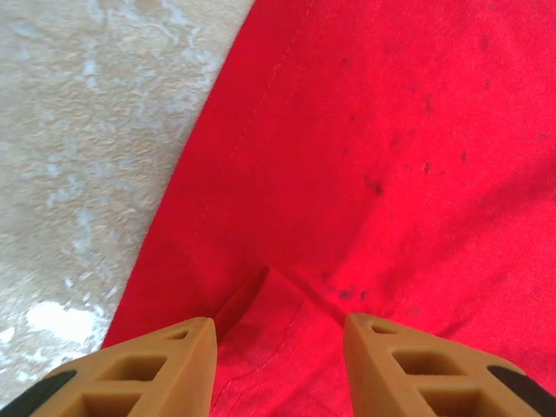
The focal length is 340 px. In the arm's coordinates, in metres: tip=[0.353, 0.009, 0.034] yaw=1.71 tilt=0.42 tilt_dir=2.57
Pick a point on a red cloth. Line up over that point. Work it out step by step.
Red cloth: pixel (369, 155)
Going straight down, the gripper lands at: (263, 307)
Error right in the picture ≈ 0.034 m
Error up in the picture ≈ 0.048 m
Picture right, in the arm's axes = (cos(yaw), sin(yaw)) = (cos(1.71), sin(1.71)) = (-0.139, 0.990)
Picture up, in the arm's axes = (-sin(yaw), cos(yaw)) = (-0.990, -0.139)
Move = error right · picture right + error up · picture up = 0.034 · (-0.139, 0.990) + 0.048 · (-0.990, -0.139) = (-0.052, 0.027) m
New position = tip + move = (0.353, 0.009) + (-0.052, 0.027) = (0.301, 0.036) m
Distance to move = √((-0.052)² + 0.027²) = 0.059 m
Lined up already (within 0.02 m)? 0.059 ≥ 0.02, so no
